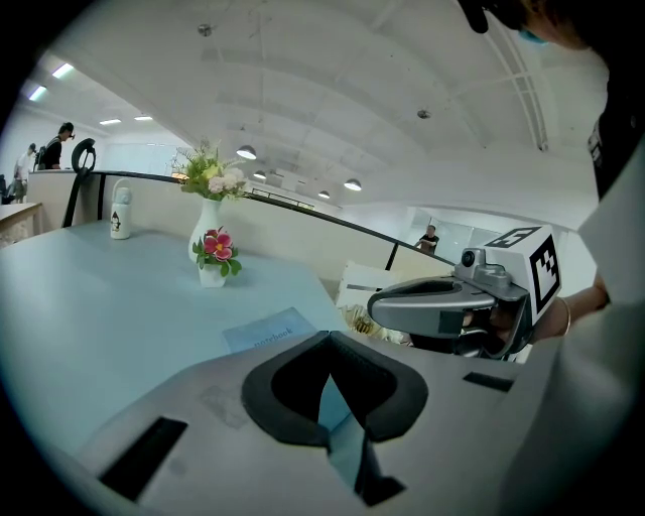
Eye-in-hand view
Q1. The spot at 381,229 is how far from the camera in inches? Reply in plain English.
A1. The spot at 381,229 has a depth from the camera of 172.9 inches.

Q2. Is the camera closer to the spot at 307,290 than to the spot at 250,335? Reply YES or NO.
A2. NO.

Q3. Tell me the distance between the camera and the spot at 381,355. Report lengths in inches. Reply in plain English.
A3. From the lens, the spot at 381,355 is about 2.6 inches away.

